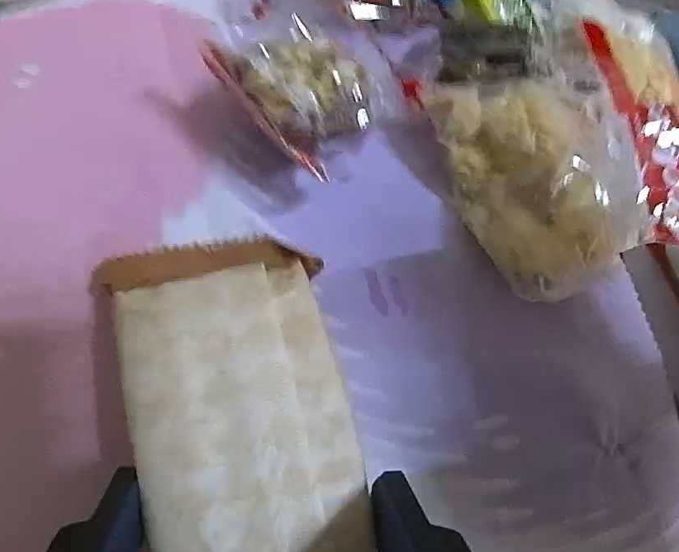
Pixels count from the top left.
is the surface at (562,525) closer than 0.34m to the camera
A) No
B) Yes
B)
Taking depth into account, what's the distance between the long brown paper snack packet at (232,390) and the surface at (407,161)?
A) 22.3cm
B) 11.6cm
B)
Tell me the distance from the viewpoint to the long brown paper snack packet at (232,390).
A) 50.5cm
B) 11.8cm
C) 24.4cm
B)
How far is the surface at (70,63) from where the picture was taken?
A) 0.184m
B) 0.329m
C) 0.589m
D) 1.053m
A)
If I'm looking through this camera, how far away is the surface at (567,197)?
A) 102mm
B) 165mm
B)
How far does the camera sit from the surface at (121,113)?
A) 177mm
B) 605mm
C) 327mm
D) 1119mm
A)
